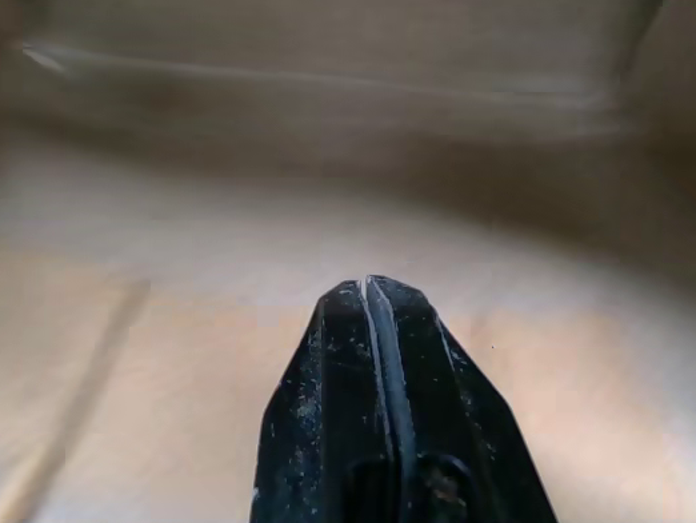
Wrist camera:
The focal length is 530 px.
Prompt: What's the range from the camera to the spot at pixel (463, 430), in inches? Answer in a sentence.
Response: Looking through the camera, the spot at pixel (463, 430) is about 2.5 in away.

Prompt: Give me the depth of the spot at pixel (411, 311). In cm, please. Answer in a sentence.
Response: From the viewpoint of this photo, the spot at pixel (411, 311) is 8.0 cm away.

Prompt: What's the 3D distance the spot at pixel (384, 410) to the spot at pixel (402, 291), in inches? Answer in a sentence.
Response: The spot at pixel (384, 410) and the spot at pixel (402, 291) are 1.0 in apart.

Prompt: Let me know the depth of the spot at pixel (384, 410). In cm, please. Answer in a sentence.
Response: Measured from the camera, the spot at pixel (384, 410) is 6.5 cm away.

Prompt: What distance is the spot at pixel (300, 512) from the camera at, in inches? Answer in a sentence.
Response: The spot at pixel (300, 512) is at a depth of 2.2 in.

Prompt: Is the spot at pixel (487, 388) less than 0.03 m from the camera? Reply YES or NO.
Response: NO

